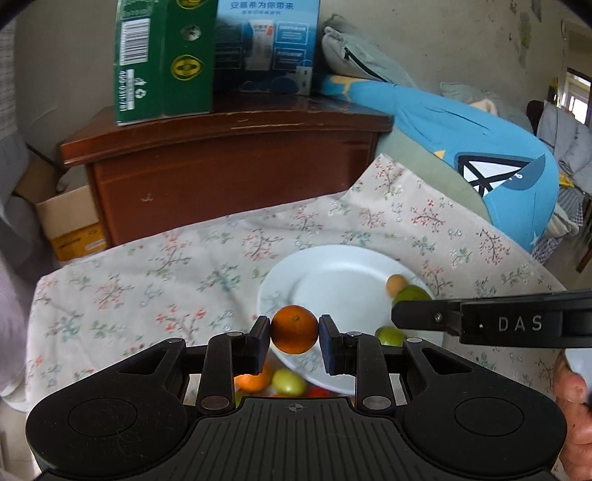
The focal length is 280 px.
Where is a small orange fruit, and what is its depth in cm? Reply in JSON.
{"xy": [295, 326], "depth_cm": 14.6}
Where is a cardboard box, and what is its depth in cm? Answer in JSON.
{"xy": [163, 39], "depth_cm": 19.8}
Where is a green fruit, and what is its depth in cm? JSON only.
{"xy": [286, 381], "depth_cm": 21.0}
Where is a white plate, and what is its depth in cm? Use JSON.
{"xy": [340, 281], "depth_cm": 32.8}
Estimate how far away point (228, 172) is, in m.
0.352
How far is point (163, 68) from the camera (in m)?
0.219
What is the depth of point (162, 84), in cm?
23.0
